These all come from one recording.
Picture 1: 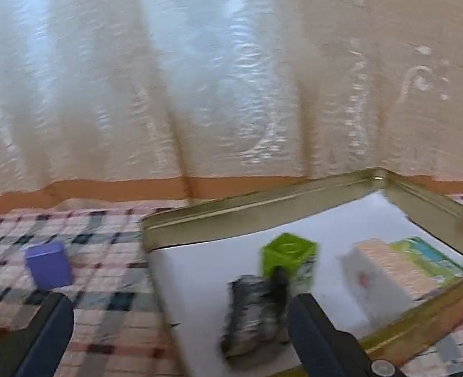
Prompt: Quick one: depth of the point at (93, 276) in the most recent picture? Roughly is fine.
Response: about 0.29 meters

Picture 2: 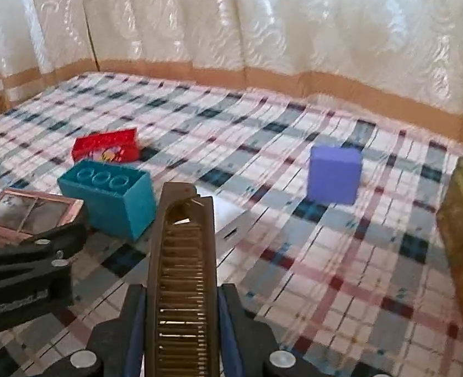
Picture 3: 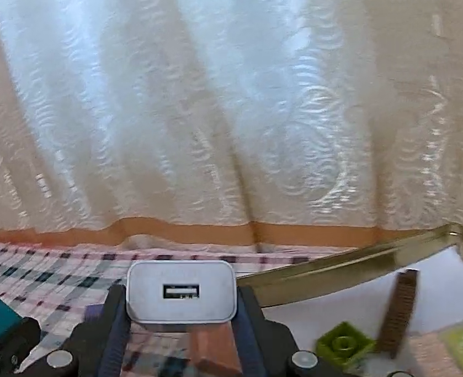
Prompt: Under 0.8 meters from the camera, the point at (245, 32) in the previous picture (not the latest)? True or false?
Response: true

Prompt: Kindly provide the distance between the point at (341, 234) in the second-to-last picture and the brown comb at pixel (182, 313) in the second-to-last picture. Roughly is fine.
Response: about 0.15 meters

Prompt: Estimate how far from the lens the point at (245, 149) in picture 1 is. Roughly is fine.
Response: about 0.41 meters

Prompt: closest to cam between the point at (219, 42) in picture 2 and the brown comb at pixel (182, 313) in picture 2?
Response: the brown comb at pixel (182, 313) in picture 2

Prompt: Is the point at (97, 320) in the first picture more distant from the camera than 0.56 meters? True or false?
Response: false

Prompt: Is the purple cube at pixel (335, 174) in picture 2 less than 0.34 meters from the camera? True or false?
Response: true

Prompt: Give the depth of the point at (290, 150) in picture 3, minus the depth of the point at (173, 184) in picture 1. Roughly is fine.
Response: -0.07 meters

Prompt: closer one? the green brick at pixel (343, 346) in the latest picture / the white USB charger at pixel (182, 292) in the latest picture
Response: the white USB charger

